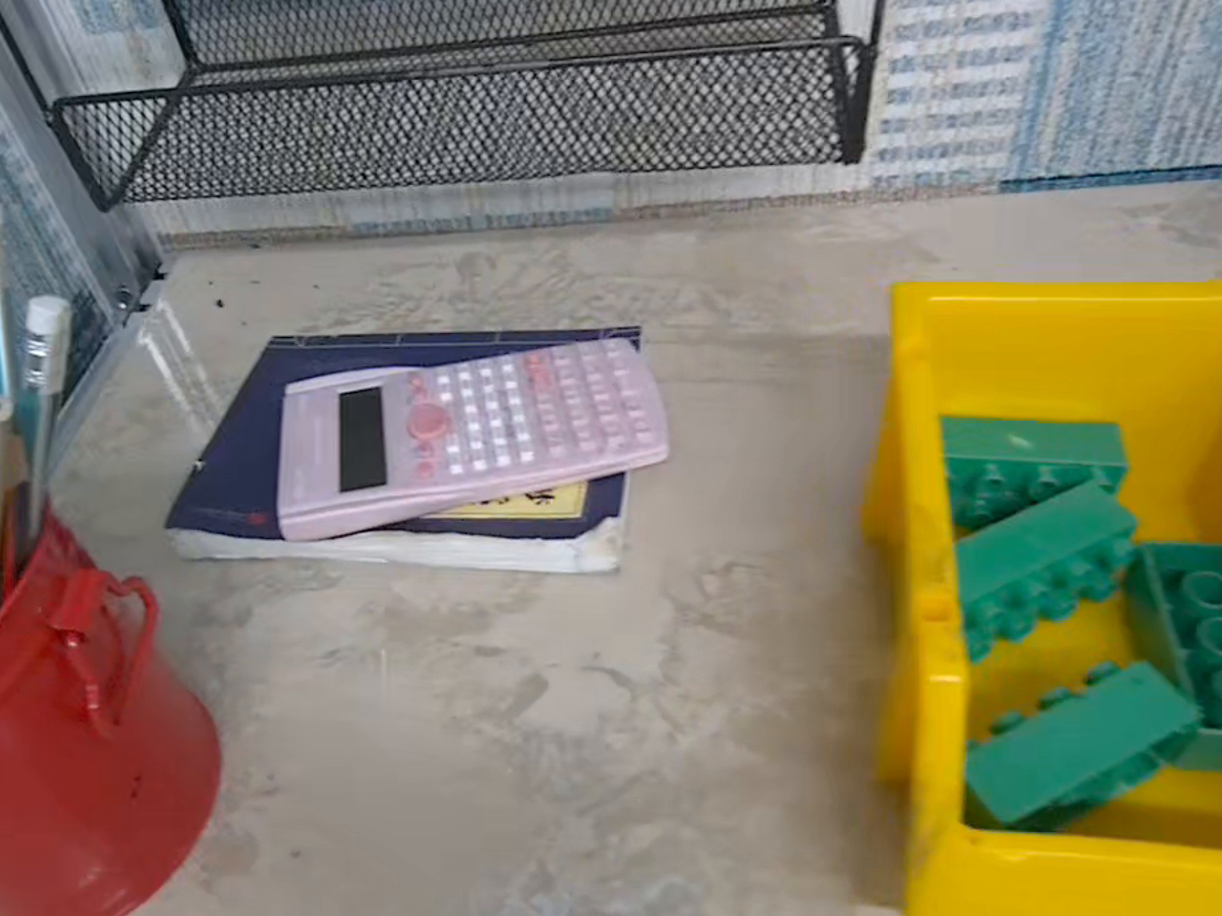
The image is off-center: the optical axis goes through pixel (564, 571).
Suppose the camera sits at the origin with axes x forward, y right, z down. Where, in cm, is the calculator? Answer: (35.5, -4.5, -4.0)
